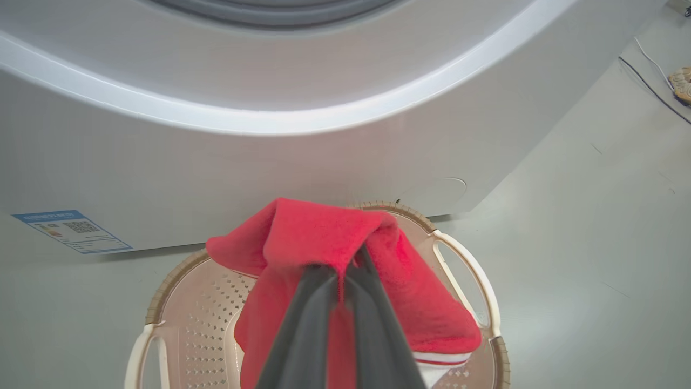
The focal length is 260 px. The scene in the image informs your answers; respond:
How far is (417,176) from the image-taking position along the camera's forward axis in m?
0.32

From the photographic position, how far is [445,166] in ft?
1.02

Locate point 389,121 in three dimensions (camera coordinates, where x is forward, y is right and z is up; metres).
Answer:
(0.228, 0.039, 0.076)

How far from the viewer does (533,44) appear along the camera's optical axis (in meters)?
0.19

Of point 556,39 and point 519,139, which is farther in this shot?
point 519,139

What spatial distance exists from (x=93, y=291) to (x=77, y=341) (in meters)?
0.06

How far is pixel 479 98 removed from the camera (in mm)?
226

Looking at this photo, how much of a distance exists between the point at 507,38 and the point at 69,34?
291mm

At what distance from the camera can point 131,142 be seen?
199 mm

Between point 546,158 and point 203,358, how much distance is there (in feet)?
2.42

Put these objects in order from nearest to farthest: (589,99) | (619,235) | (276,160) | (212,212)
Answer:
(276,160), (212,212), (619,235), (589,99)

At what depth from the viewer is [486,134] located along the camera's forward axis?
273 mm

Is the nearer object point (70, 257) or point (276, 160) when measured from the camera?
point (276, 160)

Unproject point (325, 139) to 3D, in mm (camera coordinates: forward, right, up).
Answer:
(232, -17, 61)

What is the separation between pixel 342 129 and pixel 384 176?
0.309ft

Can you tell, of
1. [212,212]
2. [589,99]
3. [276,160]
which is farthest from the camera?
[589,99]

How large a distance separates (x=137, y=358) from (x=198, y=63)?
212 millimetres

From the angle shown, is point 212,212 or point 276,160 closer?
point 276,160

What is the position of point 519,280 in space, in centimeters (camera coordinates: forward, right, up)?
(41.9, 28.2, -11.6)

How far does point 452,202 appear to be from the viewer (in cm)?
39.9

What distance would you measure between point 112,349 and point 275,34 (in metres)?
0.40

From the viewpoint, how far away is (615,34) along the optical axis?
0.20m

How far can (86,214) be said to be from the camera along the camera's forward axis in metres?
0.26
